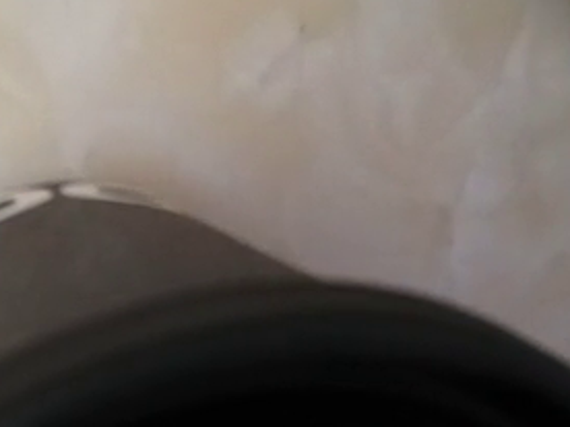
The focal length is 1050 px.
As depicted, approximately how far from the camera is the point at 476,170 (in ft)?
0.66

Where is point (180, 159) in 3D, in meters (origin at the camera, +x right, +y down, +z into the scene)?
(-0.018, -0.009, 0.183)

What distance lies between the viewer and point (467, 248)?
0.20 meters

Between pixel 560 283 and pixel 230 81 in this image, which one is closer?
pixel 230 81

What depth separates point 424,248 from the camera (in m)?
0.20

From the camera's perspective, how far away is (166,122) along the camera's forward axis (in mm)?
181

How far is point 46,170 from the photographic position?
0.575 ft

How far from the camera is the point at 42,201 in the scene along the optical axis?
0.17 metres

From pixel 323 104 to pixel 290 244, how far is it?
26 millimetres

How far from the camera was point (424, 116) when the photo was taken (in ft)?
0.64

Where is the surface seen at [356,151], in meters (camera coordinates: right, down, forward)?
(0.013, -0.011, 0.193)

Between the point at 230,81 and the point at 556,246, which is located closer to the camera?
the point at 230,81

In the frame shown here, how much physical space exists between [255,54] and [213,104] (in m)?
0.01

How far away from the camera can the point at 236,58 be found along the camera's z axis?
0.18m

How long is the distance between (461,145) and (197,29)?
2.19 inches

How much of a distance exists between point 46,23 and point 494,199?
0.09 metres

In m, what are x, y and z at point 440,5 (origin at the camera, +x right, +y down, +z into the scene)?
(0.029, -0.038, 0.193)

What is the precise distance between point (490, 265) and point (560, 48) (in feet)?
0.15

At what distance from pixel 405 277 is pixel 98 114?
0.218 ft

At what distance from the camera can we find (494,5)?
196 mm

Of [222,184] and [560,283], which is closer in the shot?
[222,184]
